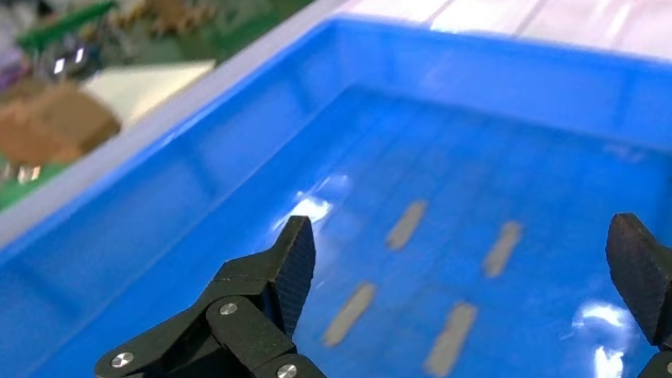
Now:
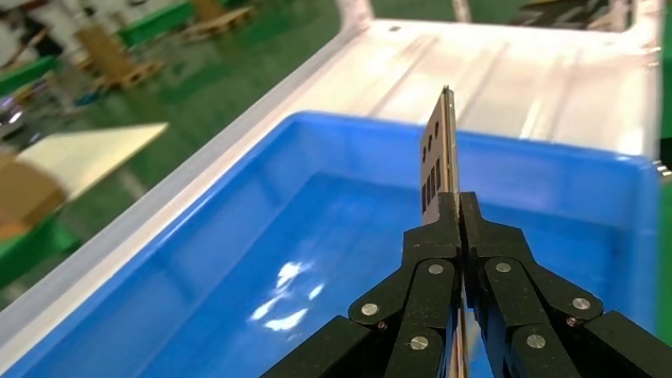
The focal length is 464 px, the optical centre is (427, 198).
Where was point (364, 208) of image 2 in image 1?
[399, 121]
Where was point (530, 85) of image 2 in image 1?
[589, 11]
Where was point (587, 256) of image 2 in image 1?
[641, 179]
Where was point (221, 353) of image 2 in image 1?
[241, 247]
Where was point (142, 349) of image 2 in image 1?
[163, 237]
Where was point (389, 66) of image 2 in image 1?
out of view
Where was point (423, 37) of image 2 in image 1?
out of view
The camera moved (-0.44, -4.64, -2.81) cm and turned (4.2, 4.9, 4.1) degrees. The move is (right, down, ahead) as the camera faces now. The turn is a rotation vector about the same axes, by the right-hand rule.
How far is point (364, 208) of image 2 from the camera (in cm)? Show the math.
Same point in image 1: (399, 121)
Lens distortion: small
With the camera's turn undone = (399, 121) rotated by (-4.2, -4.9, -4.1) degrees = (355, 159)
Disparity in y = 159 - 208 = -49 px
Pixels from centre = 159 - 198 = -39 px
Depth = (focal length * move down - pixels from centre * move ahead) / disparity = (464 * (-4.64) - (-39) * (-2.81)) / (-49) = (-2152.96 - 109.59) / (-49) = -2262.55 / (-49) = 46.2 cm
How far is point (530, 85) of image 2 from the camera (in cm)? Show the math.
Same point in image 1: (589, 11)
Lens distortion: small
With the camera's turn undone = (589, 11) rotated by (-4.2, -4.9, -4.1) degrees = (530, 44)
Disparity in y = 44 - 85 = -41 px
Pixels from centre = 44 - 198 = -154 px
Depth = (focal length * move down - pixels from centre * move ahead) / disparity = (464 * (-4.64) - (-154) * (-2.81)) / (-41) = (-2152.96 - 432.74) / (-41) = -2585.7 / (-41) = 63.1 cm
